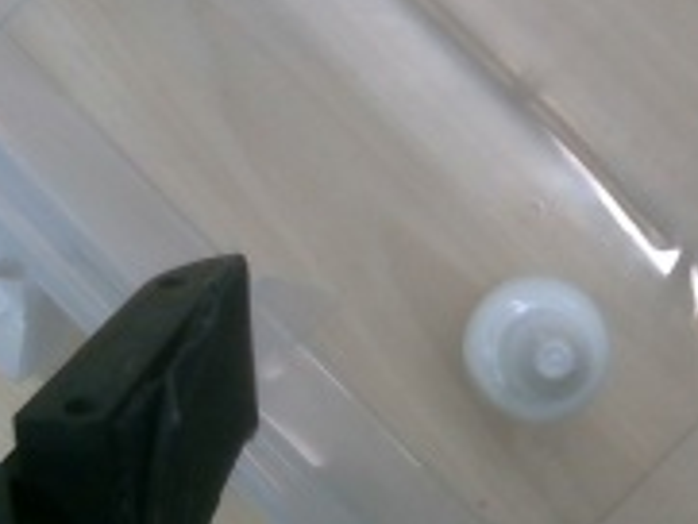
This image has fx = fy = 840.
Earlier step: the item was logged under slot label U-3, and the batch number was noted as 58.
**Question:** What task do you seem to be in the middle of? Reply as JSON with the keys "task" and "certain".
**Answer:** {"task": "possibly picking up or placing a small item at a clear plastic container", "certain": false}

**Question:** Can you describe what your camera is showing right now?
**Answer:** A blurry close view shows a dark gripper finger, clear plastic that looks like a container, and a small round whitish item with a raised tip, over a light wood-look surface.

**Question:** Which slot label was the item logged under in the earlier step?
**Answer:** Slot U-3

**Question:** Tell me the distance from the viewpoint to the small round white cap at (534, 348).
**Answer:** Somewhere near 189 mm.

**Question:** The spot at pixel (252, 213) — depth?
**Answer:** 234 mm from the camera.

**Question:** The spot at pixel (187, 59) is how far from the small round white cap at (534, 348)?
**Answer:** 126 mm

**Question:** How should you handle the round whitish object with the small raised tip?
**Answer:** Grip its sides gently, avoiding the tip

